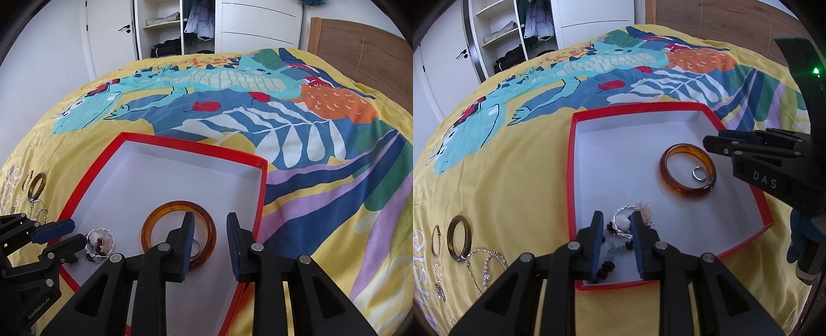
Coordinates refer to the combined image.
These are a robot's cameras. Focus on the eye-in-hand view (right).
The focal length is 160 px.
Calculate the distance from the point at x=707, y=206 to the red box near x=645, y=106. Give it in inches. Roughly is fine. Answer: 6 inches.
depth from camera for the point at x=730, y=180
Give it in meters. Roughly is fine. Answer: 0.17 meters.
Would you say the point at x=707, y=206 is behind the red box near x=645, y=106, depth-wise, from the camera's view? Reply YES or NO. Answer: NO.
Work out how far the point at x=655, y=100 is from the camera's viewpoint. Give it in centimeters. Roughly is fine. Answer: 26 centimeters.
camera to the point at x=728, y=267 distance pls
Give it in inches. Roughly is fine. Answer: 4 inches.
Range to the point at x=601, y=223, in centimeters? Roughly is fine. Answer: 10 centimeters.
